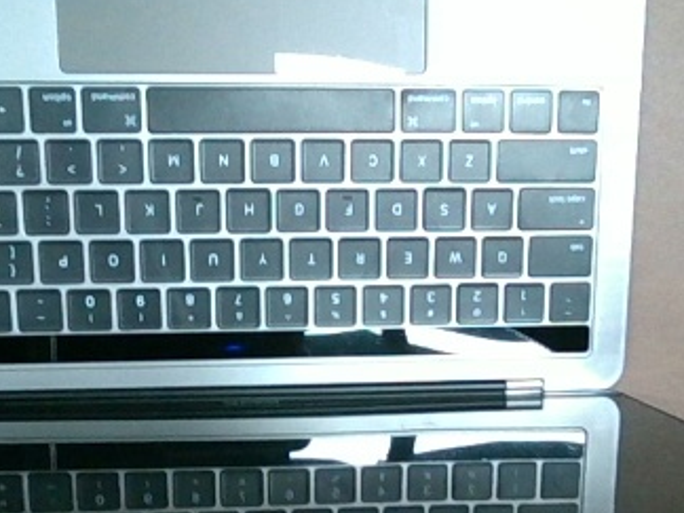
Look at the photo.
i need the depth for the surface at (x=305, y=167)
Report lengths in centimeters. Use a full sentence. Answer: The camera sees the surface at (x=305, y=167) at a depth of 31.3cm.
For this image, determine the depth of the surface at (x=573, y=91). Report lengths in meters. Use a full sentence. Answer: The camera sees the surface at (x=573, y=91) at a depth of 0.326m.
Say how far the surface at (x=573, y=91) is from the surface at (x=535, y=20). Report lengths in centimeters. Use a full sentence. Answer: The direct distance between the surface at (x=573, y=91) and the surface at (x=535, y=20) works out to 3.0cm.
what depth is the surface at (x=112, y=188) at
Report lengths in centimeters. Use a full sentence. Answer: Along the camera's viewing axis, the surface at (x=112, y=188) is 30.5cm out.
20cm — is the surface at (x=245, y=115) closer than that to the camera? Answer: no
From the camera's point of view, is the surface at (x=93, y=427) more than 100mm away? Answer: yes
